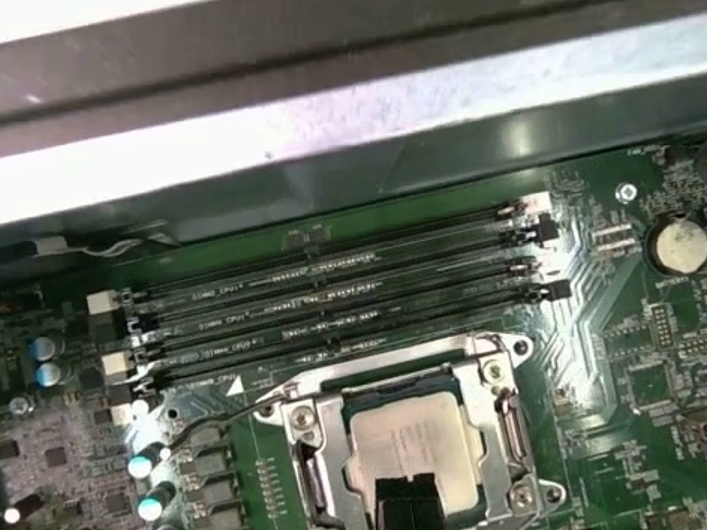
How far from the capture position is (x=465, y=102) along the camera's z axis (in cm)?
6.5

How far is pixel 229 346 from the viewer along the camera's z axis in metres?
0.21

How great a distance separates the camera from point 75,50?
0.06 meters

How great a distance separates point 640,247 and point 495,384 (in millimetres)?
75

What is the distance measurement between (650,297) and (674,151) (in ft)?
0.18

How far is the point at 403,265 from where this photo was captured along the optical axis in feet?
0.69

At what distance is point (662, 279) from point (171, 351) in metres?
0.18

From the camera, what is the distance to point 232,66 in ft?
0.21

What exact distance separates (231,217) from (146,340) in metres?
0.06

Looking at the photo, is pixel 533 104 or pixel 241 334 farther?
pixel 241 334

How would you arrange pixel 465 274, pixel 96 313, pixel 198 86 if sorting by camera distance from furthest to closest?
pixel 465 274 → pixel 96 313 → pixel 198 86

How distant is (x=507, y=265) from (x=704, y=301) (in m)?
0.08

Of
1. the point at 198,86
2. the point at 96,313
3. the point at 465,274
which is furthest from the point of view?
the point at 465,274

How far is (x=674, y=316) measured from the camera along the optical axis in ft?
0.71

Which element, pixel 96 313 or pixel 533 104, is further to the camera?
pixel 96 313

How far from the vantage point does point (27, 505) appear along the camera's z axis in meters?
0.20

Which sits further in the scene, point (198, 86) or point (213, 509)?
point (213, 509)

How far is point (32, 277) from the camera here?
20.5 cm

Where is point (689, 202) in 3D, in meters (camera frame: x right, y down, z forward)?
(0.126, -0.023, 0.218)

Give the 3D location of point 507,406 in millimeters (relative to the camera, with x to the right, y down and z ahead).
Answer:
(54, 50, 208)

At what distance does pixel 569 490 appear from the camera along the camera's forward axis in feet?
0.70

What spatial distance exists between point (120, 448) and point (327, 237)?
0.10 metres

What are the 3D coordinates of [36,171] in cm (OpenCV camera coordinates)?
(-3.3, -1.0, 6.3)
